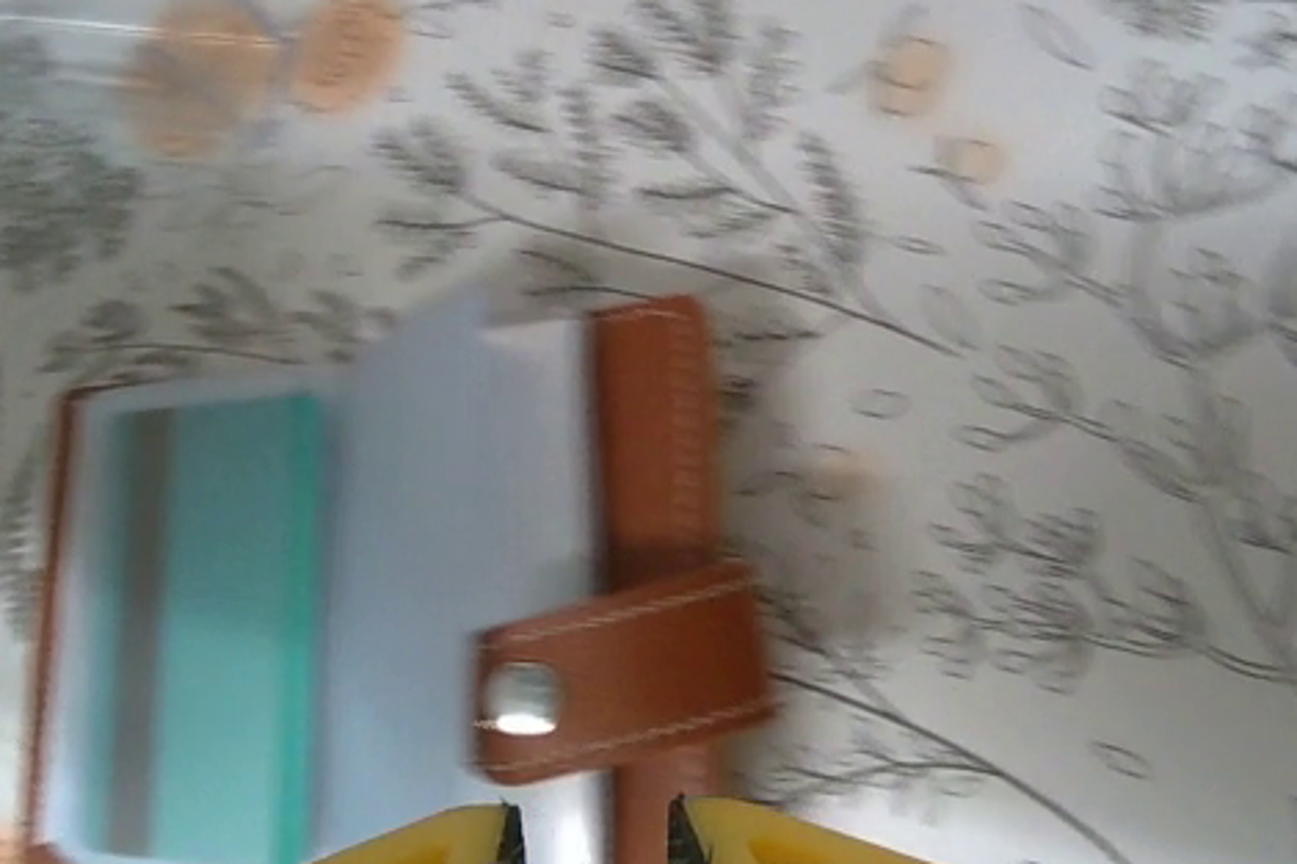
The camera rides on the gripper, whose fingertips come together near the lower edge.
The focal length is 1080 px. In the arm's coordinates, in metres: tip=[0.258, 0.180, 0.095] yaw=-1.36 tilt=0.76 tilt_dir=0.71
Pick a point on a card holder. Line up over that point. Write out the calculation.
Card holder: at (652, 669)
Where the gripper would land: (814, 769)
Gap right in the image: about -0.012 m
Gap up in the image: about 0.016 m
Image right, in the arm's axes = (cos(yaw), sin(yaw)) = (cos(-1.36), sin(-1.36)) = (0.209, -0.978)
Image up, in the arm's axes = (-sin(yaw), cos(yaw)) = (0.978, 0.209)
Move = gap right * image right + gap up * image up = -0.012 * (0.209, -0.978) + 0.016 * (0.978, 0.209) = (0.013, 0.015) m
New position = tip + move = (0.258, 0.180) + (0.013, 0.015) = (0.271, 0.195) m
Distance to move = sqrt(0.013^2 + 0.015^2) = 0.01985 m
Lined up already (within 0.02 m)? 0.01985 < 0.02, so yes
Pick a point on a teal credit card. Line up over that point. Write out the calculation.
Teal credit card: at (211, 498)
Where the gripper would land: (814, 769)
Gap right in the image: about -0.111 m
Gap up in the image: about 0.049 m
Image right, in the arm's axes = (cos(yaw), sin(yaw)) = (cos(-1.36), sin(-1.36)) = (0.209, -0.978)
Image up, in the arm's axes = (-sin(yaw), cos(yaw)) = (0.978, 0.209)
Move = gap right * image right + gap up * image up = -0.111 * (0.209, -0.978) + 0.049 * (0.978, 0.209) = (0.025, 0.119) m
New position = tip + move = (0.258, 0.180) + (0.025, 0.119) = (0.283, 0.299) m
Distance to move = sqrt(0.025^2 + 0.119^2) = 0.122 m
Lined up already (within 0.02 m)? 0.122 >= 0.02, so no
